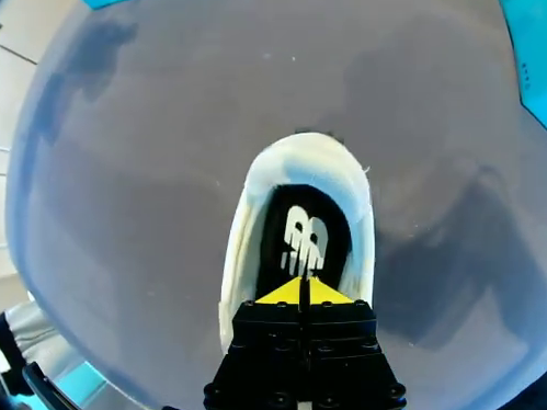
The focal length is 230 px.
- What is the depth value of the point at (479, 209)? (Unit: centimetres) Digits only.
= 16.5
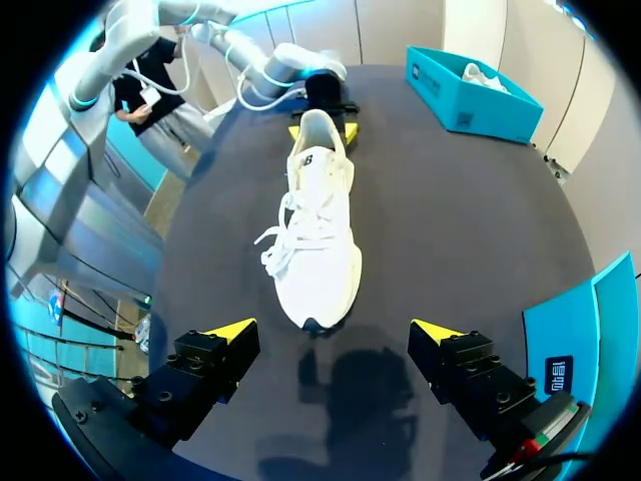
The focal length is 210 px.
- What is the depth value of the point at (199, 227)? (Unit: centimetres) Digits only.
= 34.6
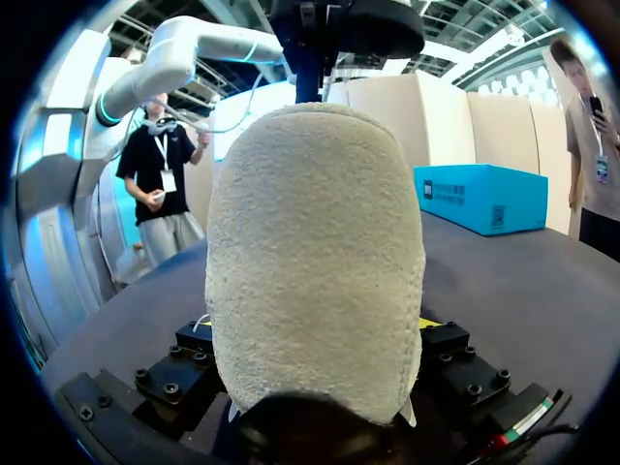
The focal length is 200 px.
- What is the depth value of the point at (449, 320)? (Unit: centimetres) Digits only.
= 13.6
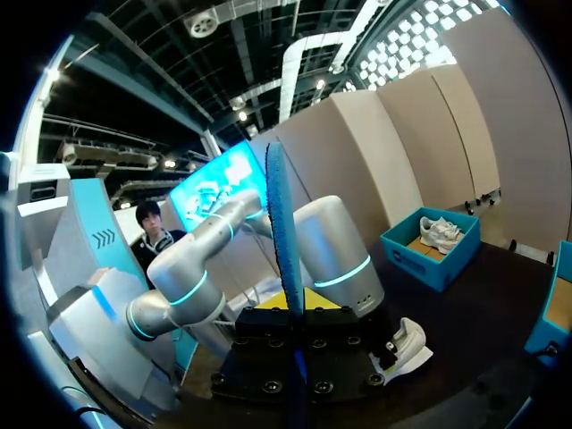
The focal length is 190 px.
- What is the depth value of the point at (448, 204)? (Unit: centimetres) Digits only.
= 176.1
